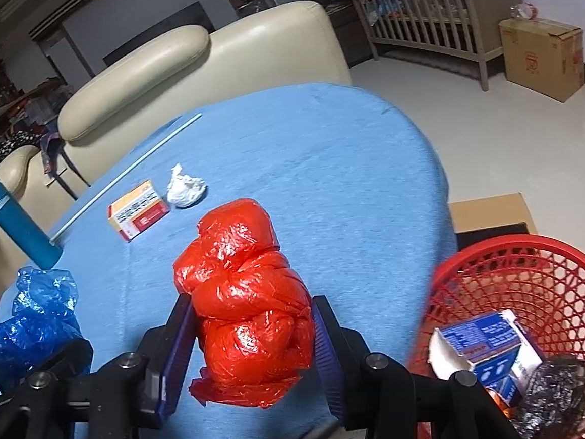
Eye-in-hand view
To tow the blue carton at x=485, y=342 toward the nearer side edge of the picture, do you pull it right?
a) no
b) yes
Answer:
b) yes
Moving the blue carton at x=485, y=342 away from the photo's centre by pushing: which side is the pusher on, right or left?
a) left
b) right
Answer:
a) left
